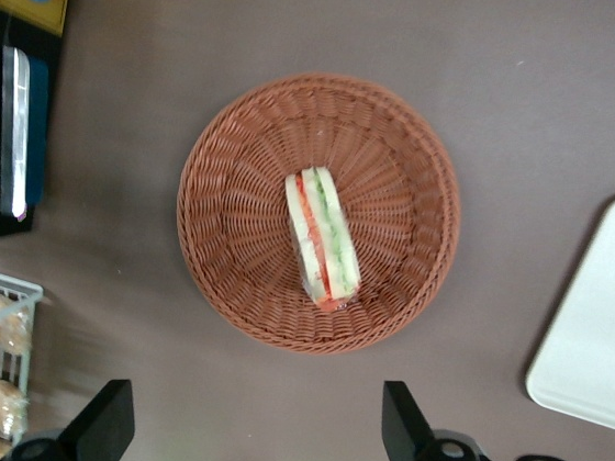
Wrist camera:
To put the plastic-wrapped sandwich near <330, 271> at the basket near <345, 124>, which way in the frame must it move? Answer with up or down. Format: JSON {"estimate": "up"}
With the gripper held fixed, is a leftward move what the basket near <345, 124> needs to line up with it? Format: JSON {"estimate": true}
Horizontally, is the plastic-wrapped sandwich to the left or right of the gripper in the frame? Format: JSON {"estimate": "right"}
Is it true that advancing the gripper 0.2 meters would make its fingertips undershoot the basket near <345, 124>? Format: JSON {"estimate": true}
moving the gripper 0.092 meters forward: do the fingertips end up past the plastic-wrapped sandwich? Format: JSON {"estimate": false}
